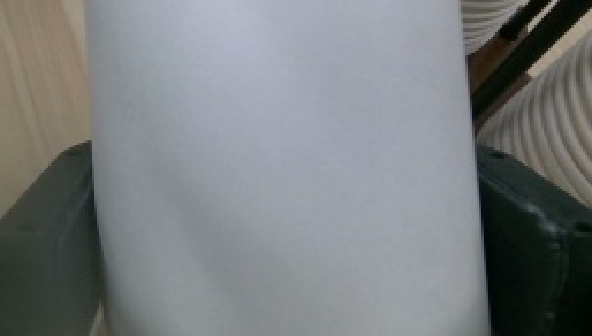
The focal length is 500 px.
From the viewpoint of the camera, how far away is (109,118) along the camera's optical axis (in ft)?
0.220

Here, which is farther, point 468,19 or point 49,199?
point 468,19

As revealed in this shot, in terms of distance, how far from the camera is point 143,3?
2.42 inches

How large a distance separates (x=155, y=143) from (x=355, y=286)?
0.103 feet

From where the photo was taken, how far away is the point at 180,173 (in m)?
0.063

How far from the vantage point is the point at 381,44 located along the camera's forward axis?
64mm

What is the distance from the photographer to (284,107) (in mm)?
62

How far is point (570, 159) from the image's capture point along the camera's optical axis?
14.5cm

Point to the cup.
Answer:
(282, 141)

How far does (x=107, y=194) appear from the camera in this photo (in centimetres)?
7.0

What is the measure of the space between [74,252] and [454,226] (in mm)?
54

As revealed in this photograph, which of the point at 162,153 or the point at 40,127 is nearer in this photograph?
the point at 162,153

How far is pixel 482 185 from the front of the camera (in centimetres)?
8.3

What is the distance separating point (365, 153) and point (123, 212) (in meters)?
0.034

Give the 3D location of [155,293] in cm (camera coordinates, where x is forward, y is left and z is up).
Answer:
(6.7, 1.9, -1.7)

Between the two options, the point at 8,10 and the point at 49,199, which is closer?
the point at 49,199

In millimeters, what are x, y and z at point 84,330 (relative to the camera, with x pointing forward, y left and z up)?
(74, 32, -25)

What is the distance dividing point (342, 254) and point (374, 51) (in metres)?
0.026
